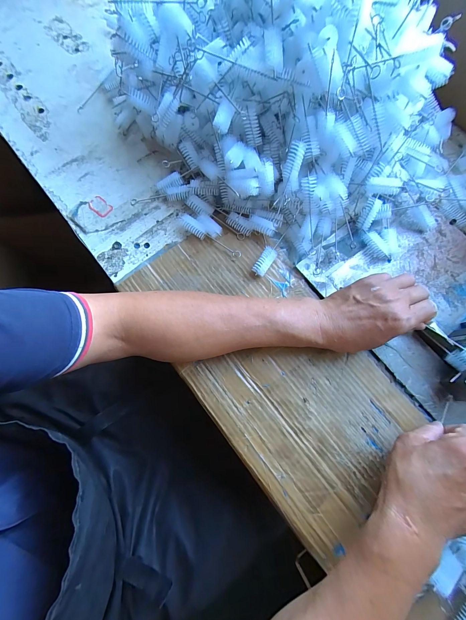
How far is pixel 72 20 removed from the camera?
0.499 metres

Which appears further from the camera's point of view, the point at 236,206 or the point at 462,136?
the point at 462,136

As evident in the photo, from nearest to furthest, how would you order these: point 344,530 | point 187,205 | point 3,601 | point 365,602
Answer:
point 3,601 < point 365,602 < point 344,530 < point 187,205

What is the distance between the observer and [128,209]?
0.406 m

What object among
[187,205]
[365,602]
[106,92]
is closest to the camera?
[365,602]

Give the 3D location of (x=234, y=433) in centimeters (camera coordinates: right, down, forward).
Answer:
(0.2, 15.3, 33.0)

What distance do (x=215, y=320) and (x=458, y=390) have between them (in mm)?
309

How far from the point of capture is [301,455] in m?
0.325

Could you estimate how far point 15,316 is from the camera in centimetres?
21.8

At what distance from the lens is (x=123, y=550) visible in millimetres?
341

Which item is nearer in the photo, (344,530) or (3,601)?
(3,601)

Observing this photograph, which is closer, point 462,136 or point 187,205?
point 187,205

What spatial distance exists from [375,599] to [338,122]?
46.8cm

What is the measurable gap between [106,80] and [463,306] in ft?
2.122

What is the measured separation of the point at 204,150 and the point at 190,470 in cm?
49.7

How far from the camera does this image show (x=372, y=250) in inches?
14.95

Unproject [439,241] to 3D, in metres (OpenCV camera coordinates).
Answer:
(0.301, -0.099, 0.388)

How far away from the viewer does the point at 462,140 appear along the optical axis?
457mm

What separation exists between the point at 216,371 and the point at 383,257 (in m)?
0.282

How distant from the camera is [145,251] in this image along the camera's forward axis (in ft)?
1.284

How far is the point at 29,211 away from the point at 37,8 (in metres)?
0.382

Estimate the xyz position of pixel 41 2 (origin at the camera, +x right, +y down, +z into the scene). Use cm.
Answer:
(-36.8, -59.3, 51.3)

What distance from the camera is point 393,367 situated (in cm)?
34.3
